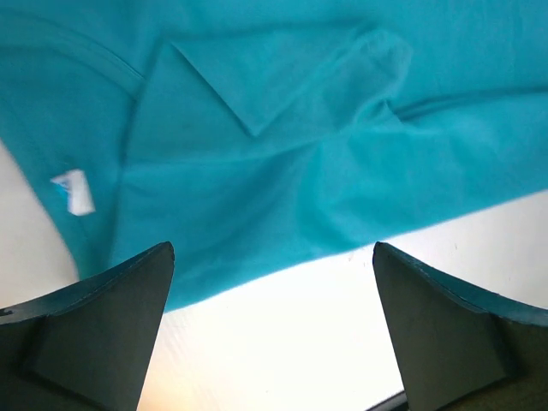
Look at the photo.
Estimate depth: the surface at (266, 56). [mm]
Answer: 196
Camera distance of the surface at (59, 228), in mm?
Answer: 200
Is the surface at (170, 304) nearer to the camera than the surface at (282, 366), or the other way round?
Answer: surface at (170, 304)
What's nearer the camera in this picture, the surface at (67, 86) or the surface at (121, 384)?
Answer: surface at (121, 384)
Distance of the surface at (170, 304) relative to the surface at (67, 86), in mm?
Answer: 150
